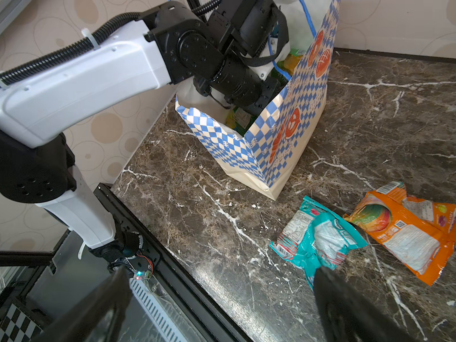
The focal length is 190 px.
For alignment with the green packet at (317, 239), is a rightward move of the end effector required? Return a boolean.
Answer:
True
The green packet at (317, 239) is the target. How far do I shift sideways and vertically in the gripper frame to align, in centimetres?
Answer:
right 18.1, down 18.9
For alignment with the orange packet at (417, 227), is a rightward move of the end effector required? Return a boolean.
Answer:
True
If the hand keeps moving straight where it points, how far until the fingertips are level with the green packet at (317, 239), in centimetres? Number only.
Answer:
21.3
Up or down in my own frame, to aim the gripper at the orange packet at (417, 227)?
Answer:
down
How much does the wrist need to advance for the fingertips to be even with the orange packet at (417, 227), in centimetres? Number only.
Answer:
17.7
